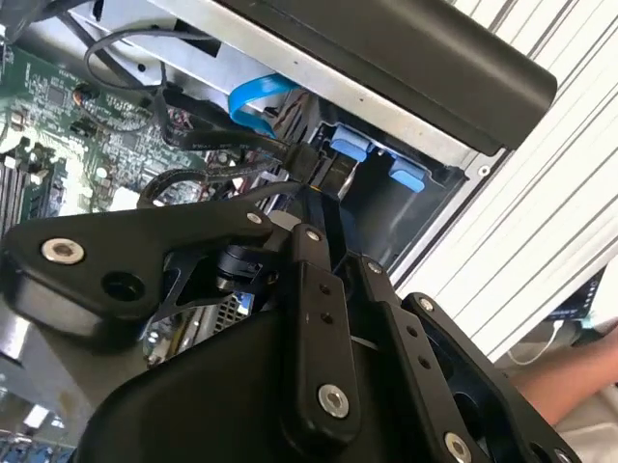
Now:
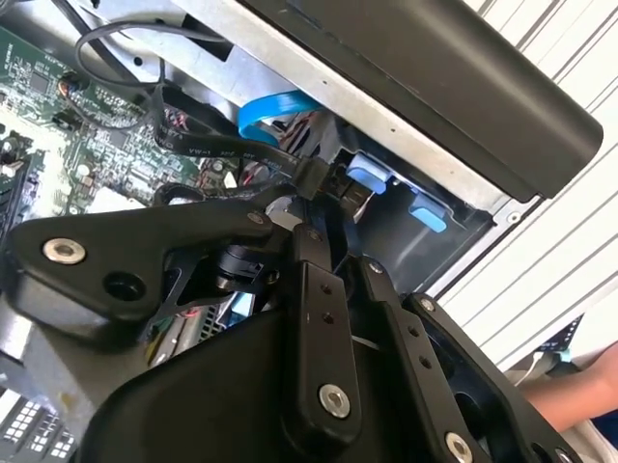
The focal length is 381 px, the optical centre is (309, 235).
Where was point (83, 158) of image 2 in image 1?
[100, 162]
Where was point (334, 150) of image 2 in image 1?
[316, 125]
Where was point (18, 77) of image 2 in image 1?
[37, 93]
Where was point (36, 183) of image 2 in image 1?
[61, 189]
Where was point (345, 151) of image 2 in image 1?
[325, 125]
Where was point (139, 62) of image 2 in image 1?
[142, 68]
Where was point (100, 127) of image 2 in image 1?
[113, 132]
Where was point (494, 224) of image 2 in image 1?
[467, 178]
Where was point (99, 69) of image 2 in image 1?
[107, 77]
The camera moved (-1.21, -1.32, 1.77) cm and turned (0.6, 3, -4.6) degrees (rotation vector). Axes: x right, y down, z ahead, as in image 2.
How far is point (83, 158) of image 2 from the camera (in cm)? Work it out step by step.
Same point in image 1: (100, 162)
Lens distortion: small
Corrected for the turn = (100, 162) rotated by (-0.6, -3, 4.6) degrees = (80, 146)
Disparity in y = 146 - 158 = -12 px
Pixels from centre = 146 - 235 = -89 px
Depth = (focal length × move down - pixels from centre × move ahead) / disparity = (381 × (-1.32) - (-89) × 1.77) / (-12) = (-502.92 - (-157.53)) / (-12) = -345.39 / (-12) = 28.8 cm
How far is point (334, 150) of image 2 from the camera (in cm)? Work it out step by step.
Same point in image 1: (316, 125)
Lens distortion: small
Corrected for the turn = (316, 125) rotated by (-0.6, -3, 4.6) degrees = (305, 129)
Disparity in x = 305 - 334 = -29 px
Pixels from centre = 305 - 309 = -4 px
Depth = (focal length × move right - pixels from centre × move ahead) / disparity = (381 × (-1.21) - (-4) × 1.77) / (-29) = (-461.01 - (-7.08)) / (-29) = -453.93 / (-29) = 15.7 cm
